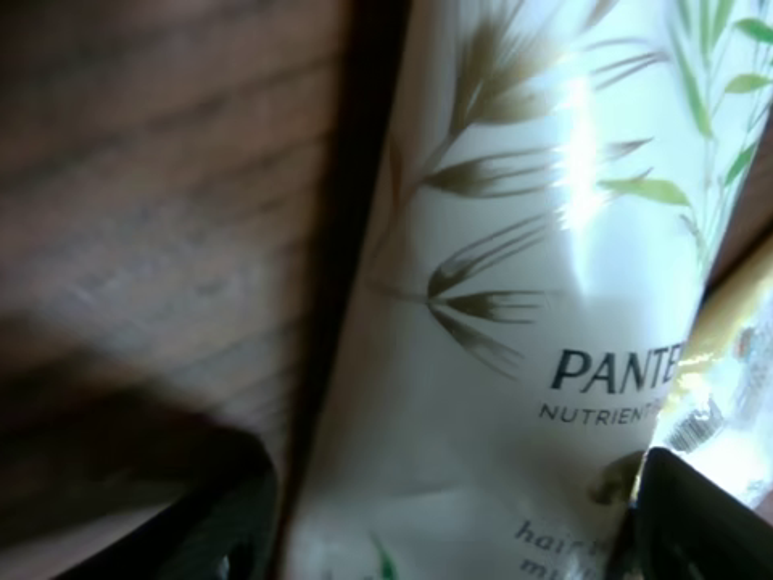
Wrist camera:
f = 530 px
> You're looking through the wrist camera. How would you move to aim straight at the packet near (582,105)?
(1) right 1.7 centimeters, up 6.5 centimeters (2) right 1.7 centimeters, down 6.5 centimeters
(1) right 1.7 centimeters, up 6.5 centimeters
> How far does the camera sit from the packet near (582,105)?
(1) 29.0 centimeters (2) 6.3 centimeters (3) 62.6 centimeters (4) 13.5 centimeters
(2) 6.3 centimeters
